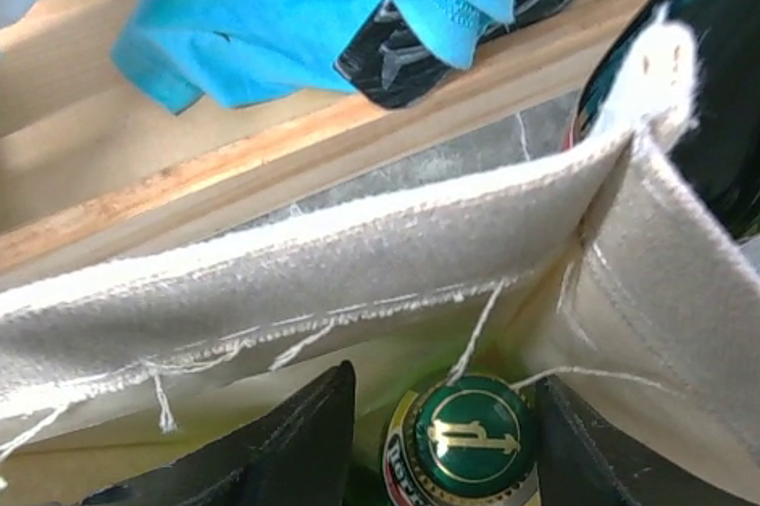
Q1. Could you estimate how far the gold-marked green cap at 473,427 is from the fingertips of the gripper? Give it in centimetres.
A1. 1.8 centimetres away.

